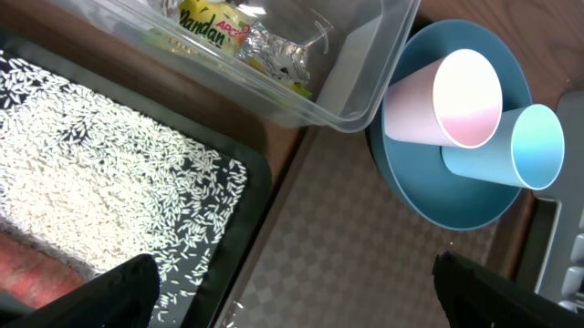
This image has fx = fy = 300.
Of the pink cup at pixel (431, 107) and the blue plate at pixel (459, 201), the object with the smaller distance to the gripper's fingertips is the pink cup.
The vertical direction in the picture that takes the blue plate at pixel (459, 201) to the light-blue cup at pixel (534, 139) is up.
Which way the pink cup at pixel (431, 107) moves to reach the light-blue cup at pixel (534, 139), left or right in the image: right.
